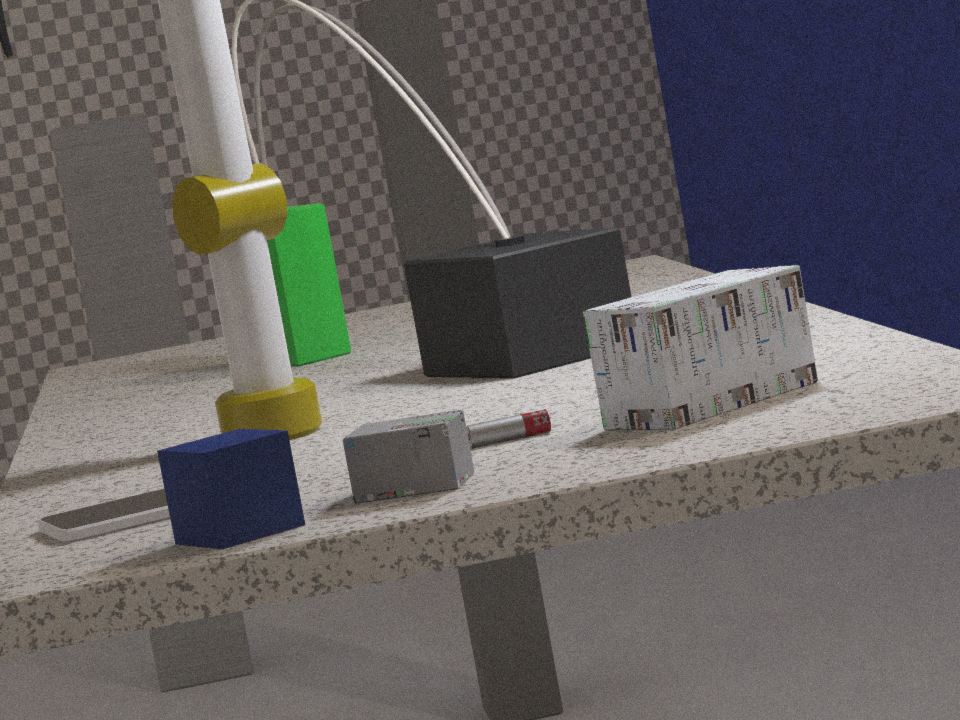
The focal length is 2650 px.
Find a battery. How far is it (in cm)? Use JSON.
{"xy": [508, 428], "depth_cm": 159.5}
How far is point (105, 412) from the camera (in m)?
2.137
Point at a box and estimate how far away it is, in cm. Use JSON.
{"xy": [700, 348], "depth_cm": 154.6}
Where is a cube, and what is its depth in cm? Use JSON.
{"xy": [231, 488], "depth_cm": 140.7}
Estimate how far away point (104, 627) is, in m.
1.377
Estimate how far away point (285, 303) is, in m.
2.210
